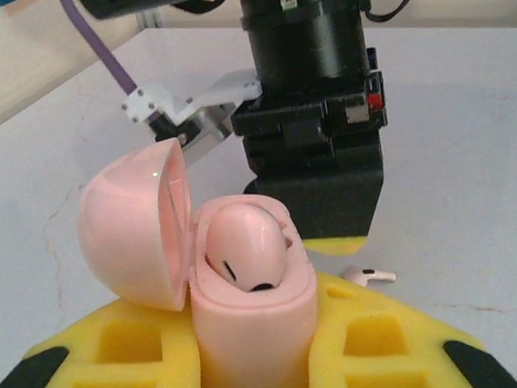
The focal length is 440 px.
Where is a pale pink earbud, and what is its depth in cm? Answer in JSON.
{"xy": [246, 247], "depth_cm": 6.5}
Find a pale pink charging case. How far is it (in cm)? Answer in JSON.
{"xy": [141, 239], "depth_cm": 6.0}
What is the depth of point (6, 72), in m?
0.616
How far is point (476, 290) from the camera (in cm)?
26.4
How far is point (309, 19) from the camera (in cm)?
19.2
